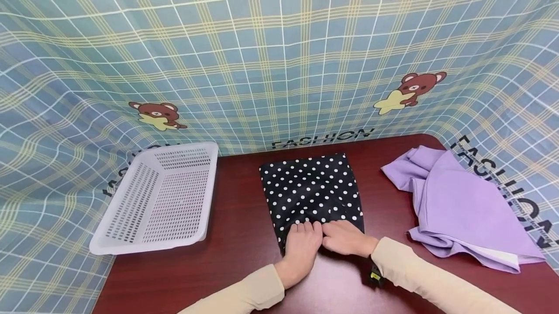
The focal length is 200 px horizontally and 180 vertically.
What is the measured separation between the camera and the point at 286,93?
0.457 metres

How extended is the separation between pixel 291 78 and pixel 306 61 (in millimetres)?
47

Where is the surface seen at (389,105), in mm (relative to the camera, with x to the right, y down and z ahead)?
(299, -152, 549)

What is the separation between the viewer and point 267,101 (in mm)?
476

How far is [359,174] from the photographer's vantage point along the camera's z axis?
24.78 inches

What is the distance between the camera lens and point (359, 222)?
1.715 ft

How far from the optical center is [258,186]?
0.630 meters

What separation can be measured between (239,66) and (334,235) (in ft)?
1.407

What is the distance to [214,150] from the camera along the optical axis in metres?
0.639

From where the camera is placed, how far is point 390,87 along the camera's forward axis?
0.485 metres

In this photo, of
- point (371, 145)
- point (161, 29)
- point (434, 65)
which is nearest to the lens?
point (161, 29)

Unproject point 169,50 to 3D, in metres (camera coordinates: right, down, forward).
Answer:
(-0.191, -0.206, 0.358)

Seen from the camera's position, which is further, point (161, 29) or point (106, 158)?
point (106, 158)

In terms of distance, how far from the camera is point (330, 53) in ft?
1.284

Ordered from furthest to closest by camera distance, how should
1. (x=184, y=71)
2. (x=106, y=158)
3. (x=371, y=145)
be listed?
(x=371, y=145), (x=106, y=158), (x=184, y=71)

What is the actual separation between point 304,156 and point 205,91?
1.277 feet

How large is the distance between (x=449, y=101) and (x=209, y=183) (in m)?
0.725

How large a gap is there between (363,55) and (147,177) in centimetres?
70.5

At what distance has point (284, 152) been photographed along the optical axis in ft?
2.390

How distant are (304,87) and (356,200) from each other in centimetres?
35.9

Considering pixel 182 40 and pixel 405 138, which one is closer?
pixel 182 40

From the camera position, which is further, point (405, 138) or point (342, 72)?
point (405, 138)

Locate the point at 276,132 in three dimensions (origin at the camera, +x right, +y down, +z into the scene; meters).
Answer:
(-0.005, -0.078, 0.594)
